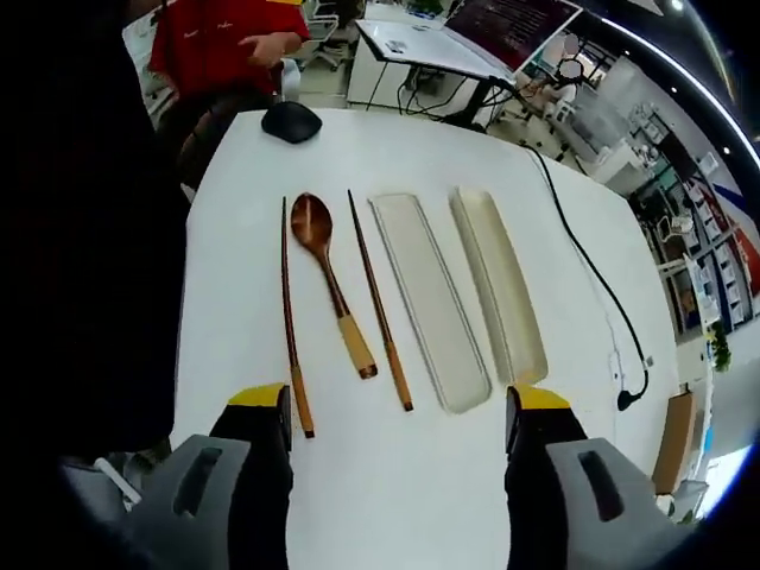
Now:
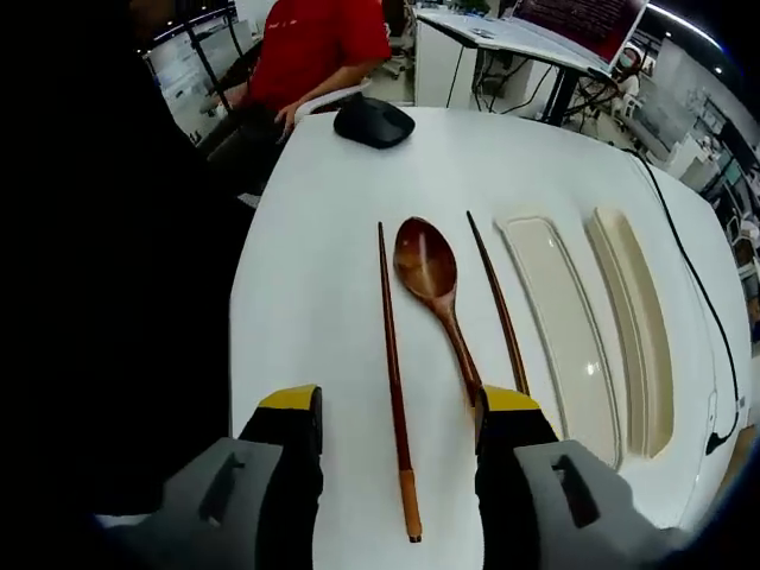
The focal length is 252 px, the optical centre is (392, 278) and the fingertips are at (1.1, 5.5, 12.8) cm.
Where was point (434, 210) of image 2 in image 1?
[326, 189]
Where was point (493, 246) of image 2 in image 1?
[363, 213]
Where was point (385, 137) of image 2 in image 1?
[297, 135]
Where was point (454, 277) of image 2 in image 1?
[329, 232]
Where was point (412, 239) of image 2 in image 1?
[302, 207]
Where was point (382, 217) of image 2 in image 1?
[287, 193]
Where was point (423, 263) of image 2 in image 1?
[308, 222]
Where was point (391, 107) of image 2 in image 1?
[306, 110]
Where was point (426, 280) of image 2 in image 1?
[309, 234]
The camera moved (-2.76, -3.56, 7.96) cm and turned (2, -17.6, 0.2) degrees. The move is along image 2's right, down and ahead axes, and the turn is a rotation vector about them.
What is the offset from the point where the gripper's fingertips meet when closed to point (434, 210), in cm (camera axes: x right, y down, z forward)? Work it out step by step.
In image 1: (326, 189)
Lens distortion: too large to triangulate
Depth ≈ 20.0 cm
Right of the camera = (x − centre x) × depth / focal length = (434 − 392) × 20.0 / 252 = 3.3 cm
Down from the camera = (y − centre y) × depth / focal length = (210 − 278) × 20.0 / 252 = -5.4 cm
From the fingertips = (right, down, depth) − fingertips = (3.3, -5.4, 20.0) − (1.1, 5.5, 12.8) = (2.2, -10.9, 7.2) cm
Between the fingers? no
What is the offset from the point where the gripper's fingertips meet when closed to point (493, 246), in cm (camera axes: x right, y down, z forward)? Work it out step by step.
In image 1: (363, 213)
Lens distortion: too large to triangulate
Depth ≈ 18.3 cm
Right of the camera ≈ 7.8 cm
Down from the camera ≈ -2.5 cm
From the fingertips = (right, down, depth) − fingertips = (7.8, -2.5, 18.3) − (1.1, 5.5, 12.8) = (6.7, -8.0, 5.5) cm
Between the fingers? no
